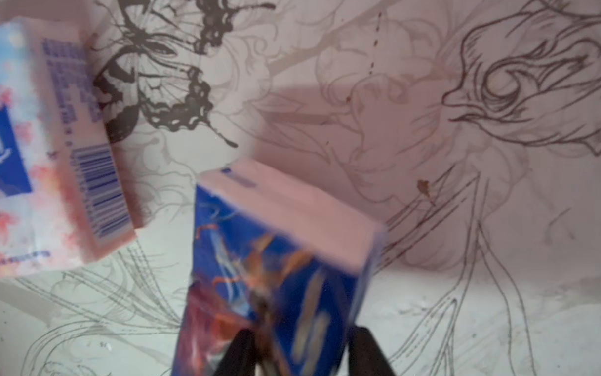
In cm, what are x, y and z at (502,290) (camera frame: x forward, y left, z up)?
(11.1, -6.6, -3.1)

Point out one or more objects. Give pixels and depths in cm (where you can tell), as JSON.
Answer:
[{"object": "blue tissue packet", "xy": [277, 258]}, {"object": "white-blue packet", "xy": [10, 155], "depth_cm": 10.2}]

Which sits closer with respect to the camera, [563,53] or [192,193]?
[563,53]

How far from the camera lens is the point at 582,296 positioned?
0.350 ft

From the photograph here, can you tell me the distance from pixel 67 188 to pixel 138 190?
0.085 ft

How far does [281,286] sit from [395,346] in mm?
62

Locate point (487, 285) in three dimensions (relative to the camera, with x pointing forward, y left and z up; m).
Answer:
(0.111, -0.061, -0.029)

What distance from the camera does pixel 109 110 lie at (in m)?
0.123

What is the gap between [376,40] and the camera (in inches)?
3.96

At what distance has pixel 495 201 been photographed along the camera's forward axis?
10.5cm

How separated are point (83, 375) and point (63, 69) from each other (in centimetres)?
12.7

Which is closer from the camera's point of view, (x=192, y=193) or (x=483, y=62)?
(x=483, y=62)

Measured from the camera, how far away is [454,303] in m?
0.115

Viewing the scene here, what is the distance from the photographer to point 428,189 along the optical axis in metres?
0.108

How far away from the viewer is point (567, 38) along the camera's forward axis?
0.298 feet

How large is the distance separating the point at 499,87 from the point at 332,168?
0.182ft

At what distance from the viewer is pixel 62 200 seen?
0.103m
